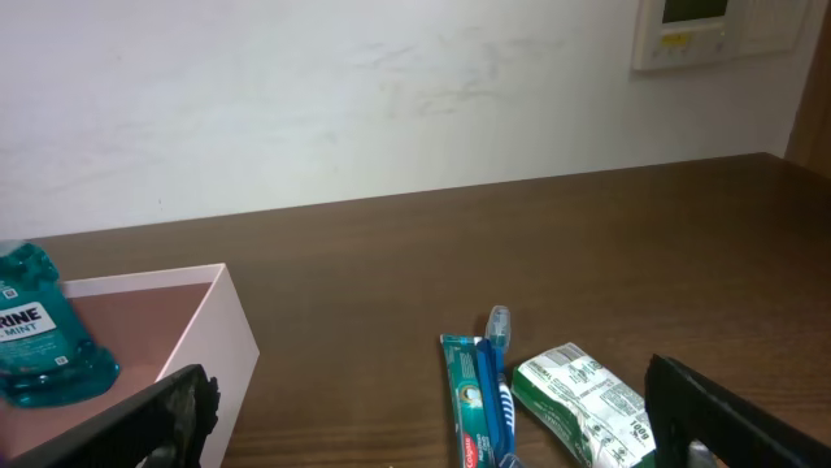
### Estimate the sideways and vertical offset of the green-and-white packet from the gripper's line of sight.
[1] 104 mm left and 125 mm up [2] 104 mm right and 125 mm down [3] 104 mm right and 125 mm up [4] 104 mm left and 125 mm down
[2] 104 mm right and 125 mm down

### Relative to where the hand is now, is the toothpaste tube at <460, 345> left or right?
[1] right [2] left
[1] right

### left or right of the gripper, the blue mouthwash bottle?
[1] right [2] left
[2] left

### Along the approach vector, what's the offset from the TCP to the green-and-white packet?
[1] 35 mm [2] 75 mm [3] 110 mm [4] 51 mm
[3] 110 mm

### Does the TCP fall short of the blue mouthwash bottle after 120 mm along its heading?
[1] No [2] Yes
[2] Yes

